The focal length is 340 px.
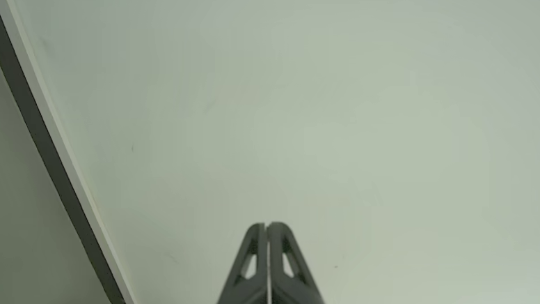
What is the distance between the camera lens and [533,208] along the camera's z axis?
695 mm

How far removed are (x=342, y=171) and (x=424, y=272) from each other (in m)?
0.337

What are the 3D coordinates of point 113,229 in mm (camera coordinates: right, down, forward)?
(-359, 177, 752)

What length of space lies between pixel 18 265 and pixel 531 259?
106.7 cm

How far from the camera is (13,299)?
0.549 meters

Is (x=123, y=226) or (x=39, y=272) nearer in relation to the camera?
(x=39, y=272)

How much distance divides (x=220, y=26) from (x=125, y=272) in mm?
611

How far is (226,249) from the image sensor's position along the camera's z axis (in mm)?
761

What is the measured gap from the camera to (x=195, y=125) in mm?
650

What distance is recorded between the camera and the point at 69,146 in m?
0.673

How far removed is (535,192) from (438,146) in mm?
238

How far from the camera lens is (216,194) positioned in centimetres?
70.6

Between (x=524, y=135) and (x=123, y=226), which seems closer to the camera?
(x=524, y=135)

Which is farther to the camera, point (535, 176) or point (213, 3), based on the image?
point (535, 176)

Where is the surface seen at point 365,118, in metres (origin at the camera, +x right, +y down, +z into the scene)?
(0.173, -0.058, 0.637)

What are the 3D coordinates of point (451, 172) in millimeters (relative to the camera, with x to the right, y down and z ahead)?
(355, 41, 671)

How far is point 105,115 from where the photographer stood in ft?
2.127

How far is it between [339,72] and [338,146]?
13.3 cm

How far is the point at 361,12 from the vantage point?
57.4 centimetres

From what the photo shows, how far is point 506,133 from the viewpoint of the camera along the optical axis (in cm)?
63.9

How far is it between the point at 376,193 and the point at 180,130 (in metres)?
0.407
